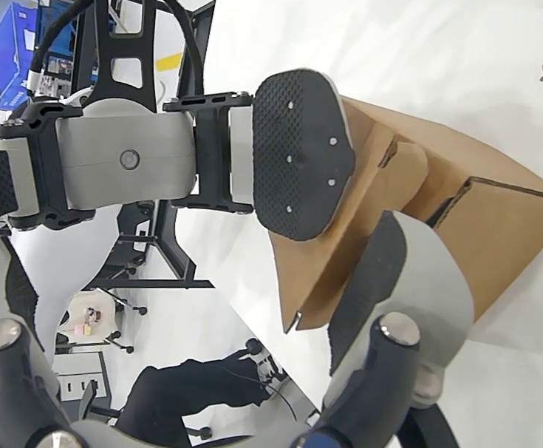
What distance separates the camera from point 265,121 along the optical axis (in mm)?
135

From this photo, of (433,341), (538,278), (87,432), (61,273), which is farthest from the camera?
(61,273)

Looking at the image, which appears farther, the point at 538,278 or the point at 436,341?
the point at 538,278

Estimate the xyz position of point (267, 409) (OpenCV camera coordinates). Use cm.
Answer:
(-1.8, 55.2, 110.1)

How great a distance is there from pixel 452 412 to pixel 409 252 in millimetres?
162

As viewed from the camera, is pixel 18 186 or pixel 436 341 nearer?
pixel 436 341

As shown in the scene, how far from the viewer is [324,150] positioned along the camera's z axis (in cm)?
12.3

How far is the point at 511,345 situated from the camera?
7.33 inches

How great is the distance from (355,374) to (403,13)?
24.6 cm

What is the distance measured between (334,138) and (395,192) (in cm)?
3.4

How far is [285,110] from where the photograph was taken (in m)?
0.129

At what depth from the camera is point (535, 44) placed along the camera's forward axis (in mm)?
180

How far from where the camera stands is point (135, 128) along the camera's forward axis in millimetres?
142

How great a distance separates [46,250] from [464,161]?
0.335m

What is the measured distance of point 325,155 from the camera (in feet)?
0.406

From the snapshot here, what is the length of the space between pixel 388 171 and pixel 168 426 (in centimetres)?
96.0

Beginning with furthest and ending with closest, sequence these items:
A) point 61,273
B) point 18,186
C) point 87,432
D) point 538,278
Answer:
point 61,273 → point 538,278 → point 18,186 → point 87,432

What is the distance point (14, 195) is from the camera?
0.106 metres

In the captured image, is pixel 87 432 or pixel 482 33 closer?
pixel 87 432

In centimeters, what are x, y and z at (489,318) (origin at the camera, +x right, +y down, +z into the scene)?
(10.6, 4.7, 19.5)

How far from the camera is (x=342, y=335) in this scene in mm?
93

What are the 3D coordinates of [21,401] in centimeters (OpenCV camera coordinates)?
(-4.6, 3.3, 6.0)

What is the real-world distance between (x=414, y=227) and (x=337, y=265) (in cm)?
5.2
